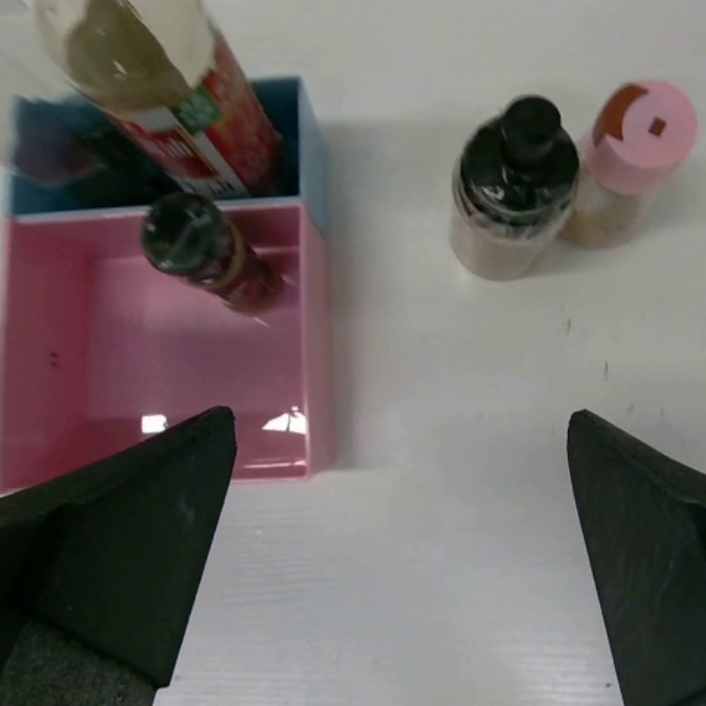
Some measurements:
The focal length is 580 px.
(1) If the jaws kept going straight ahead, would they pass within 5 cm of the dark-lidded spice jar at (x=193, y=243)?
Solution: no
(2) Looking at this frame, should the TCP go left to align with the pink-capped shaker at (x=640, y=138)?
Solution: no
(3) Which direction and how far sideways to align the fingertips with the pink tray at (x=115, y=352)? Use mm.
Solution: left by 194
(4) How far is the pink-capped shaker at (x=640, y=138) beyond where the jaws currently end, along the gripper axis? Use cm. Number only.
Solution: 17.4
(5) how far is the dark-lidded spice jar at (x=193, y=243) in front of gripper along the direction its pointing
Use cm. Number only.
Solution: 13.0
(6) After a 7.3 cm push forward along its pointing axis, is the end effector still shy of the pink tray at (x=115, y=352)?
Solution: yes
